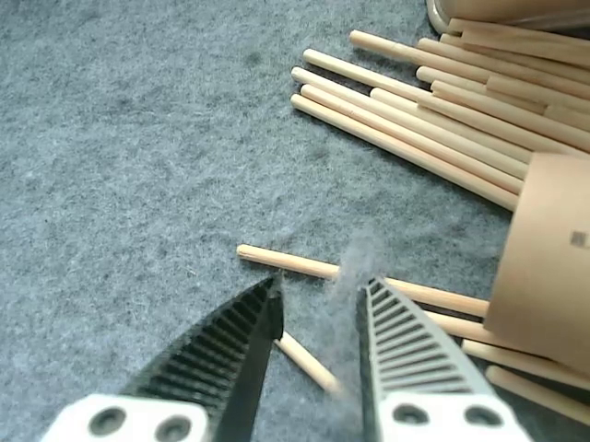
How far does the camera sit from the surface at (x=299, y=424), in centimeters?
Close to 14.7 cm.

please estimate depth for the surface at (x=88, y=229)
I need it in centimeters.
Somewhere near 19.1 cm.

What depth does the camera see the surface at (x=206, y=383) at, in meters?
Estimated at 0.086 m.

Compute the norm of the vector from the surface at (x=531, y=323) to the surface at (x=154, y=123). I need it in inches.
The distance is about 6.9 in.

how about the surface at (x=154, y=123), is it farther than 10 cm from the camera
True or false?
True

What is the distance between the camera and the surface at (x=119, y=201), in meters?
Maybe 0.192 m.

